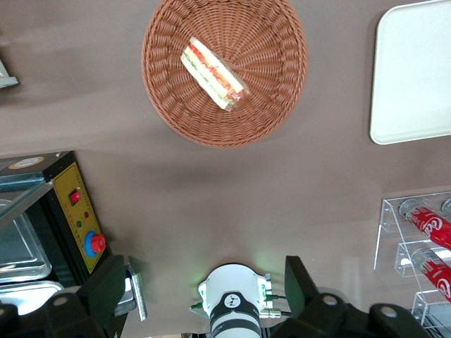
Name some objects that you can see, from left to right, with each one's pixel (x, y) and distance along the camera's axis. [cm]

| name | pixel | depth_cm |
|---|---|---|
| wrapped sandwich | [223, 85] | 43.6 |
| brown wicker basket | [263, 41] | 50.2 |
| clear acrylic rack | [398, 239] | 71.9 |
| white plastic tray | [411, 90] | 56.0 |
| red soda bottle | [430, 224] | 58.0 |
| red soda bottle | [437, 272] | 56.4 |

